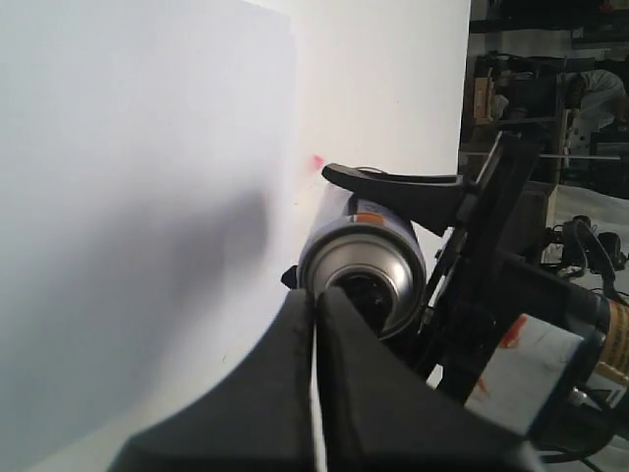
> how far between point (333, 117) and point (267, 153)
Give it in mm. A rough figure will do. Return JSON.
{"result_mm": 94}
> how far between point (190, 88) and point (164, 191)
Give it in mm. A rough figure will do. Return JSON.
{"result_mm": 56}
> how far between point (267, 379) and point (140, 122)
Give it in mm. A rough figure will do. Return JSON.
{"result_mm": 185}
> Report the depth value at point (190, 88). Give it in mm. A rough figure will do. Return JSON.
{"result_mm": 255}
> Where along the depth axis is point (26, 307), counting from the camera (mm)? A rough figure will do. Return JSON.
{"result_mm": 195}
